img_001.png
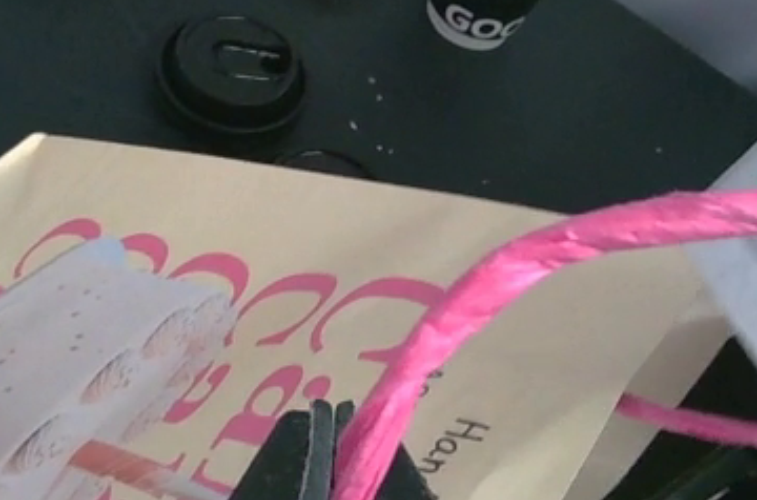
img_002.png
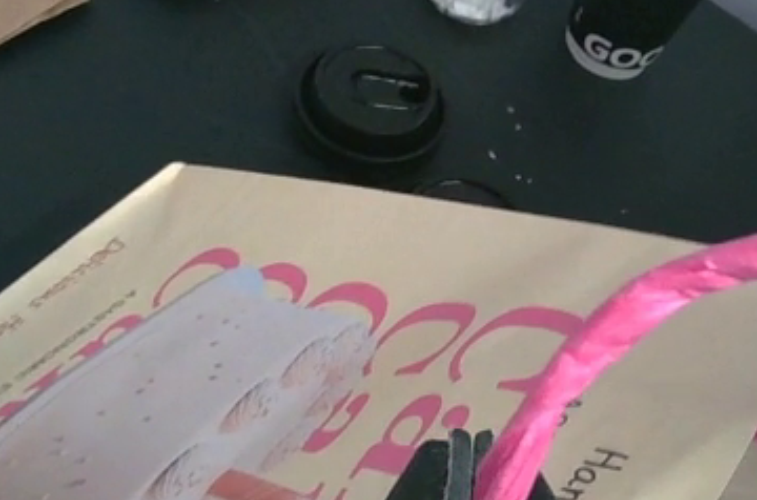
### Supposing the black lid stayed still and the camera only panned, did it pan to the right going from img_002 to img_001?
yes

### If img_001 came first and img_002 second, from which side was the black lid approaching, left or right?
left

